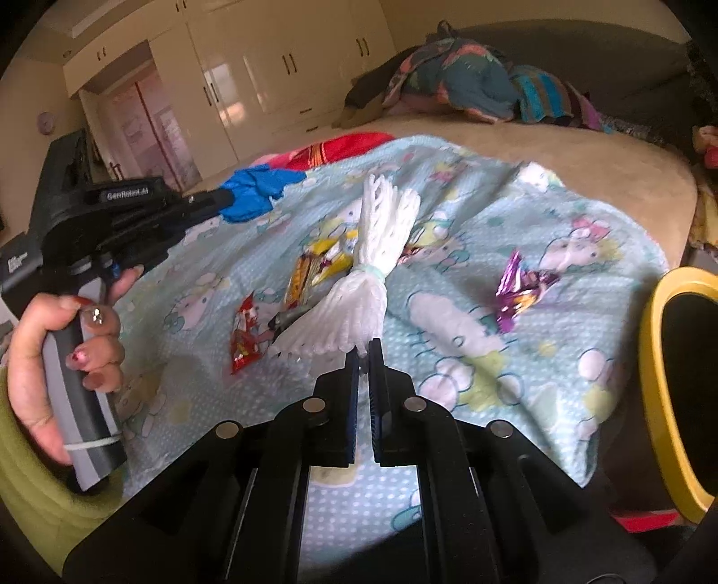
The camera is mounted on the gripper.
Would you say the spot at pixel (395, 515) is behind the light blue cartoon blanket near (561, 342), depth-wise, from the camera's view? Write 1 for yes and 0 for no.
0
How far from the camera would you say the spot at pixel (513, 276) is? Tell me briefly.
Estimated at 19.4 cm.
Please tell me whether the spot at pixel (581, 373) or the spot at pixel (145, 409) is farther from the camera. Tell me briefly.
The spot at pixel (145, 409).
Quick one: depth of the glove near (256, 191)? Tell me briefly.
Depth: 19.0 cm.
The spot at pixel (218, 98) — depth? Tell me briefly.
Looks like 190.4 cm.
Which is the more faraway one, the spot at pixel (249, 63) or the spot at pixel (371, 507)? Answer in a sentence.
I think the spot at pixel (249, 63).
